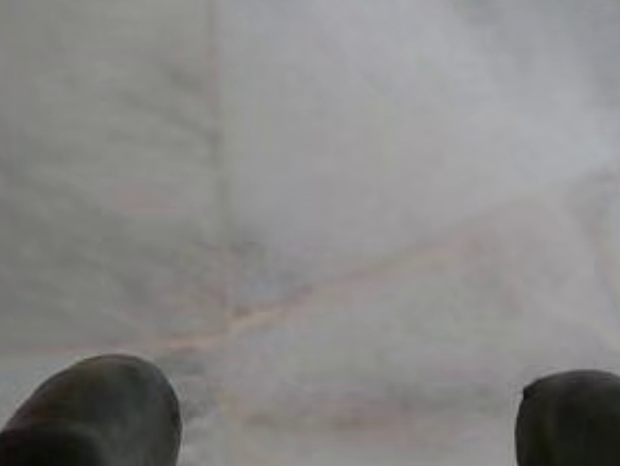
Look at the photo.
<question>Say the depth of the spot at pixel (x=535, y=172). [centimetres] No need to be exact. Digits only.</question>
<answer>68</answer>
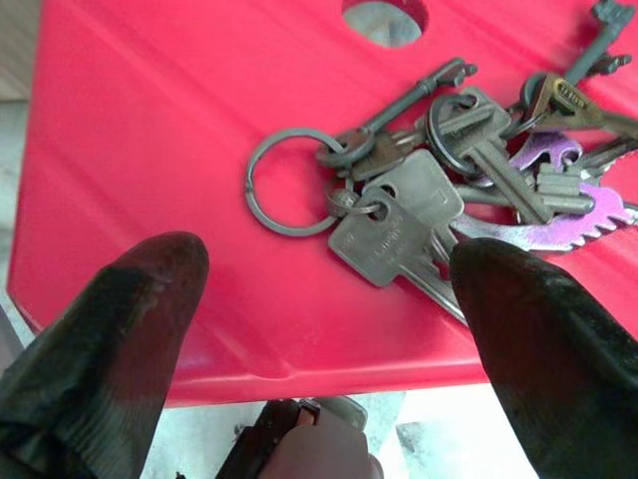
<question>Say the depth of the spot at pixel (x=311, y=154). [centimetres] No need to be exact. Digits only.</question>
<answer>13</answer>
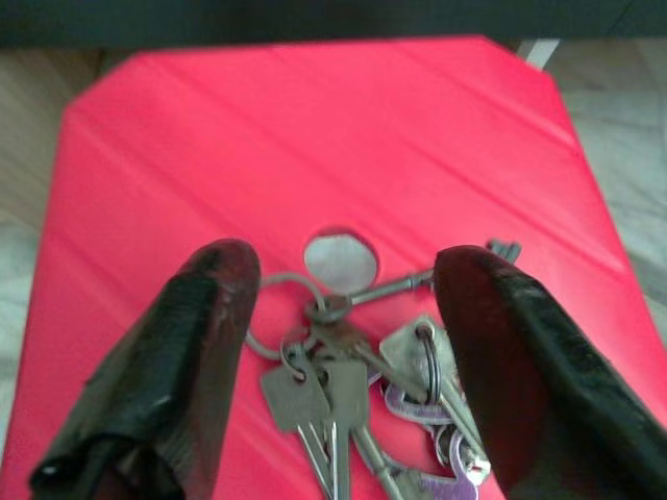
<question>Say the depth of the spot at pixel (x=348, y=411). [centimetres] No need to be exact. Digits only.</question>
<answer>14</answer>
